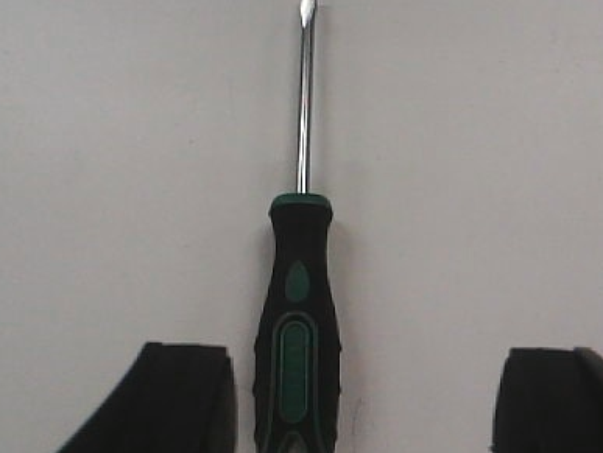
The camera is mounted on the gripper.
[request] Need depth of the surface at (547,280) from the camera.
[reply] 11.7 inches
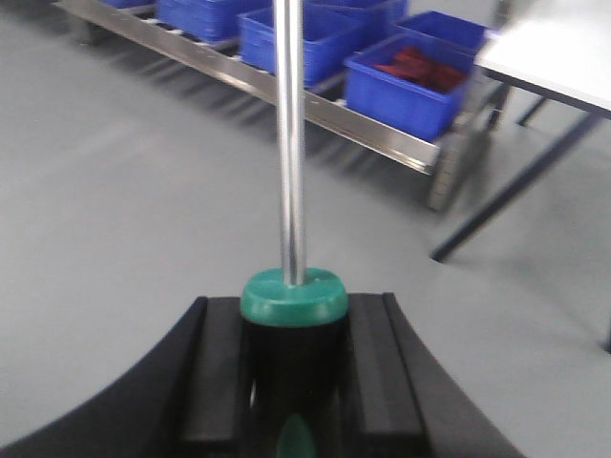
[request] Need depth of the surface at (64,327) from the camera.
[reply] 50.4 inches
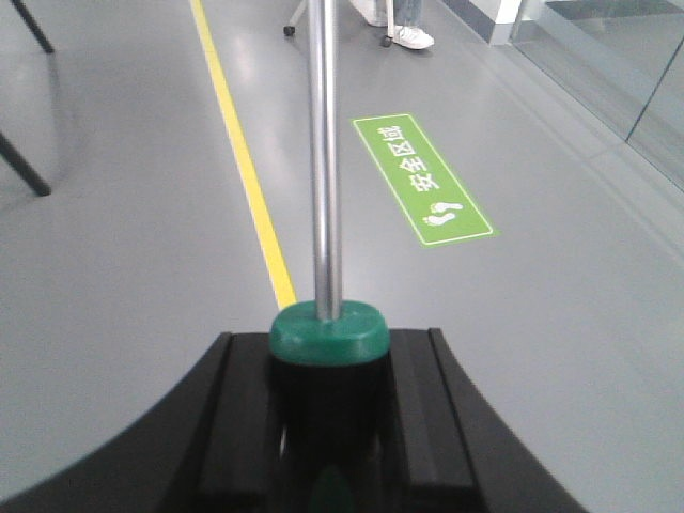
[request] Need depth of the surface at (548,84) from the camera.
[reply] 96.9 inches
